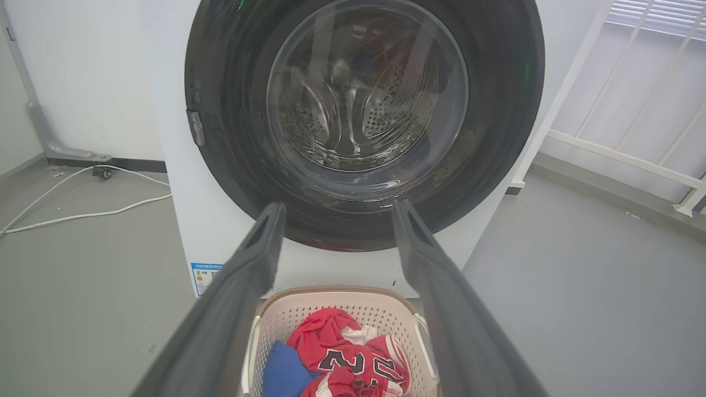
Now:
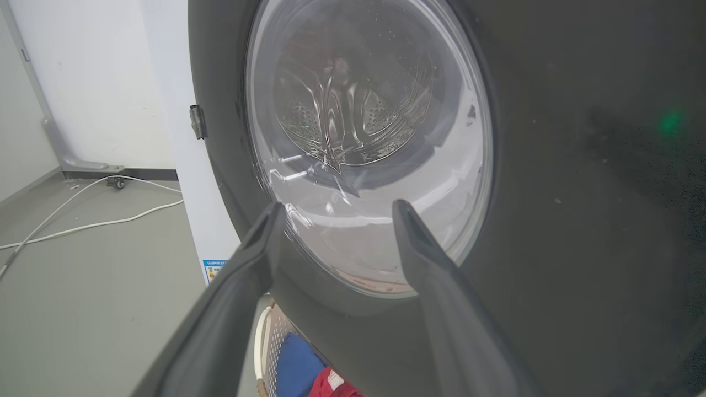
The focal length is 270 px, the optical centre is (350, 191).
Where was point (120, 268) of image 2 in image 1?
[103, 264]
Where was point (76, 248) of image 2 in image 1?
[58, 240]
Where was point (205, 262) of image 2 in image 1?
[193, 265]
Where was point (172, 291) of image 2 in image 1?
[157, 290]
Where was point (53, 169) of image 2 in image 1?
[37, 154]
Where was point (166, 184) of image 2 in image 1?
[155, 176]
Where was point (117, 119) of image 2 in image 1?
[106, 106]
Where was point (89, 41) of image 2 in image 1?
[79, 23]
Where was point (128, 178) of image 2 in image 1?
[115, 168]
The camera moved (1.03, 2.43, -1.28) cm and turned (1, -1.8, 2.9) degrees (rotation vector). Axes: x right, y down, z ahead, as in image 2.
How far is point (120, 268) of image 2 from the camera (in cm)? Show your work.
Same point in image 1: (103, 264)
Lens distortion: too large to triangulate
Depth ≈ 69.4 cm
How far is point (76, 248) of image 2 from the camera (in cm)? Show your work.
Same point in image 1: (58, 240)
Lens distortion: too large to triangulate
Depth ≈ 73.5 cm
